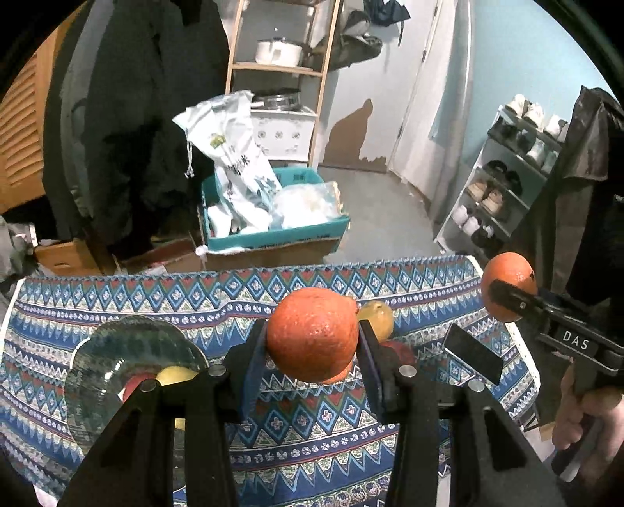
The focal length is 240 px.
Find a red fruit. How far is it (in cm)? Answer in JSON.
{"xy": [312, 324], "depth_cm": 9.6}
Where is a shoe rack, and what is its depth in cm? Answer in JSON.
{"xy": [510, 189], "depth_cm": 76.6}
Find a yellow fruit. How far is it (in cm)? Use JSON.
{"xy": [375, 312], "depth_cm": 30.9}
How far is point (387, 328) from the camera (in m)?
0.308
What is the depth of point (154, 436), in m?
0.043
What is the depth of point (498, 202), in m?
0.833
